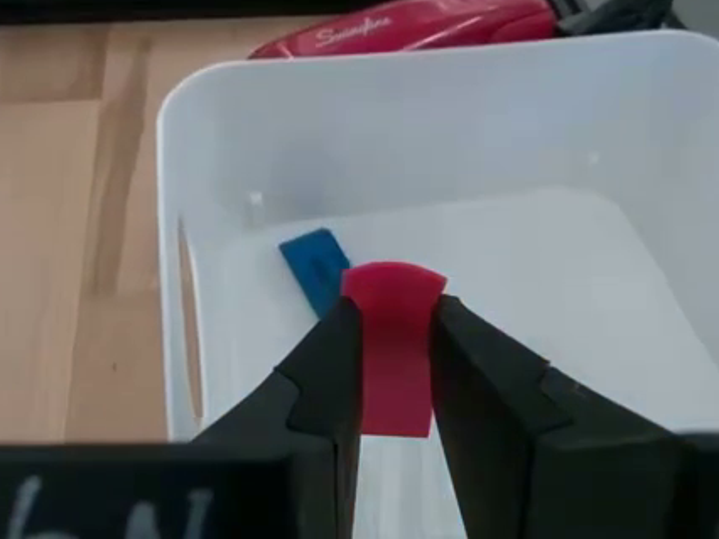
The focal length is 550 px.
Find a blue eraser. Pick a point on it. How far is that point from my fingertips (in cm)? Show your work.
Where the fingertips would meet: at (401, 326), depth: about 10.9 cm
Blue eraser: at (313, 271), depth: about 21.1 cm
Ahead = object depth - fingertip depth = 21.1 - 10.9 = 10.2 cm
Right of the fingertips: about -2.4 cm
Down from the fingertips: about -0.4 cm
Total distance = sqrt(ahead^2 + right^2 + down^2) = sqrt(10.2^2 + (-2.4)^2 + (-0.4)^2) = 10.5 cm
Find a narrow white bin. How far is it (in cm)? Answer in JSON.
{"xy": [216, 134], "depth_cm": 17.7}
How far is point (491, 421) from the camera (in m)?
0.075
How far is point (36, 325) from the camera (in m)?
0.199
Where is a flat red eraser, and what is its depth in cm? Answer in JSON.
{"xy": [395, 350], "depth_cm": 10.7}
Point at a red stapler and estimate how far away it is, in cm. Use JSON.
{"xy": [417, 19], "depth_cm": 22.8}
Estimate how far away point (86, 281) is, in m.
0.211
